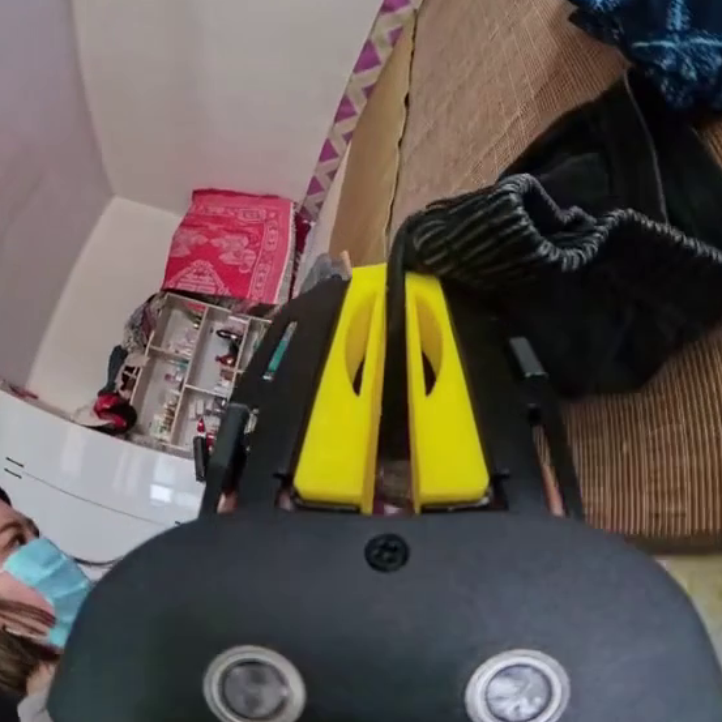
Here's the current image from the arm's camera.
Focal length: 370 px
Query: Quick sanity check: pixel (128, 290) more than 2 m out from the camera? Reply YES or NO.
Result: YES
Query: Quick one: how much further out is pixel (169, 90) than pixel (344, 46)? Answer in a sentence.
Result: The gap is 0.41 m.
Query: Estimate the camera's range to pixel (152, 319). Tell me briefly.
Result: Roughly 3.11 m from the viewpoint.
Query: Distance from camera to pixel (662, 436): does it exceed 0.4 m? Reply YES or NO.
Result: NO
